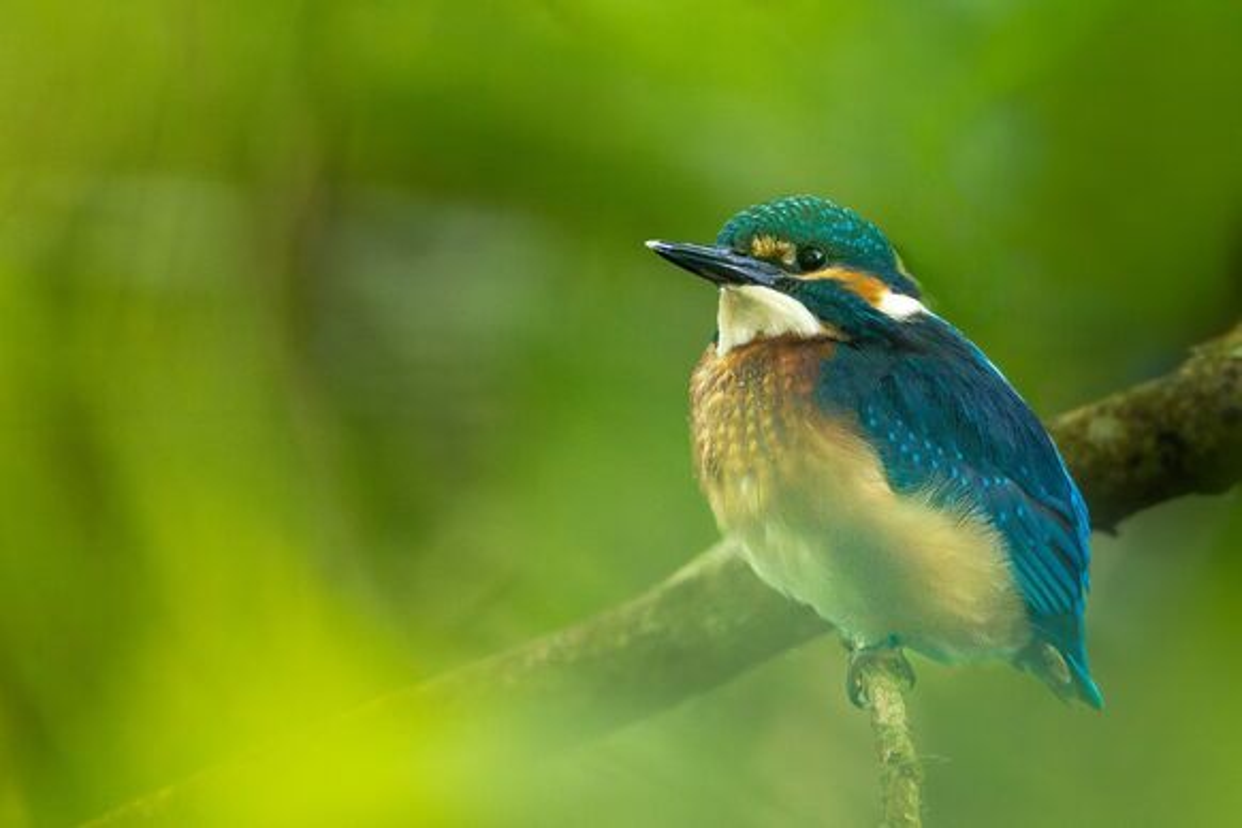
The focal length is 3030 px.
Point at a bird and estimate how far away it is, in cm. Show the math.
Pixel: (882, 453)
Opposite edges: (720, 235), (1091, 705)
Span in pixels = √((1091 − 720)² + (705 − 235)²) = 599 px
Actual span ≈ 11.8 cm
Distance = focal length × actual span ÷ span in pixels = 3030 × 11.8 ÷ 599 = 59.7 cm
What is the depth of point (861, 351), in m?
0.607
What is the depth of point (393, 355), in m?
0.681
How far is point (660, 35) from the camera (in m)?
0.616
